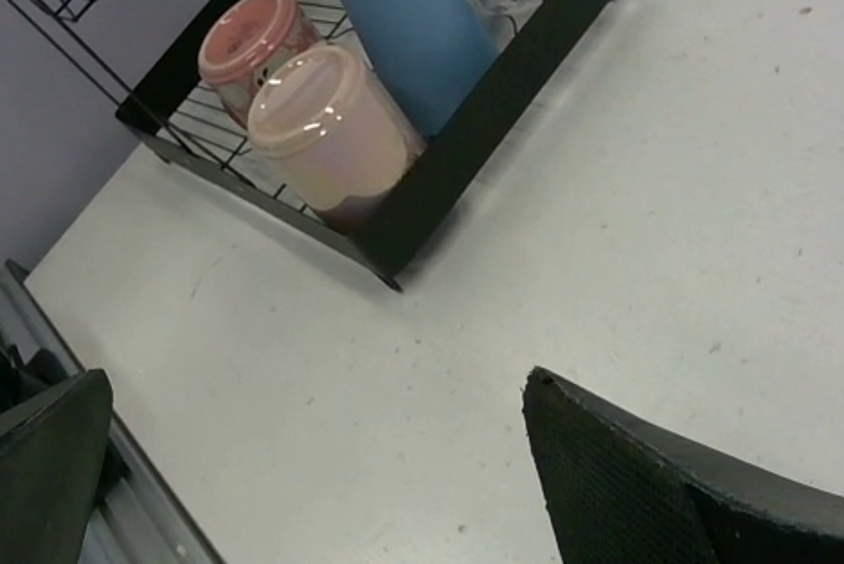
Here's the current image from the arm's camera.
Is it accurate to tell a viewer of this photo that the pink cup @ column 263, row 29 sits on the right side of the blue cup @ column 427, row 44? Return JSON.
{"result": "no"}
Would it be wrong to deny that the blue cup @ column 427, row 44 is to the right of the pink cup @ column 263, row 29, from the camera's perspective? Return JSON.
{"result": "yes"}
